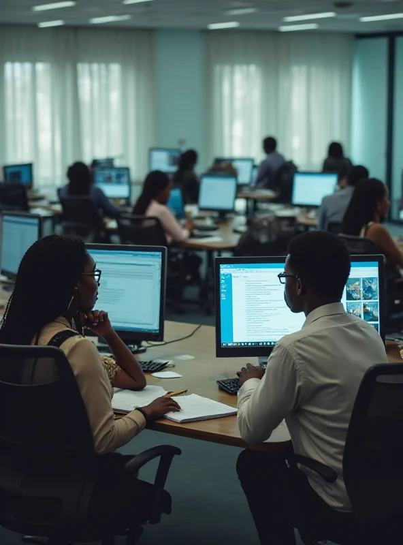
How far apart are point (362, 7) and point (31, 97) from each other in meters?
4.85

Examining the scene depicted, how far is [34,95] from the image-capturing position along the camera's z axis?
1230 cm

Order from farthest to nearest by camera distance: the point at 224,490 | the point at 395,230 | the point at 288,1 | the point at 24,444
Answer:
the point at 395,230, the point at 288,1, the point at 224,490, the point at 24,444

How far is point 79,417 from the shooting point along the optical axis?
228 centimetres

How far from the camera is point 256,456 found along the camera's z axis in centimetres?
258

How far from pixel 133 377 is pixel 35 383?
0.68 m

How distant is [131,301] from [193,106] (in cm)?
1040

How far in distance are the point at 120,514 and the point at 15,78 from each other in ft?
34.7

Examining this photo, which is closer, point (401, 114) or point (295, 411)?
point (295, 411)

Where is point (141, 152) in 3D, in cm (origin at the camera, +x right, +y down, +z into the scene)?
(-93, -187, 1330)

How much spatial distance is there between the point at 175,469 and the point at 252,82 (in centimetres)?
1040

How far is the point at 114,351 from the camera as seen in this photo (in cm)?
288

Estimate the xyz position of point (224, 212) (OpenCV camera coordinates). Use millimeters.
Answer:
(231, -587, 8438)

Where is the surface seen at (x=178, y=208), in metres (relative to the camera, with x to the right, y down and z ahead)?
(-0.22, -0.59, 8.00)

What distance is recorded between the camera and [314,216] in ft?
27.7

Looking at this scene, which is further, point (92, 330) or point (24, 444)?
point (92, 330)

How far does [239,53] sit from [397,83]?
252 centimetres

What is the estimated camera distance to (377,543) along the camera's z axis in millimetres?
2338

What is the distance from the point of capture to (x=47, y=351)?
223 cm

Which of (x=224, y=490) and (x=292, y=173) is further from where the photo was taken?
(x=292, y=173)

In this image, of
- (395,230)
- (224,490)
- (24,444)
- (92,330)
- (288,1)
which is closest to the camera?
(24,444)

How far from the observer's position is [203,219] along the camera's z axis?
8.41m

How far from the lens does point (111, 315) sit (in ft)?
10.9
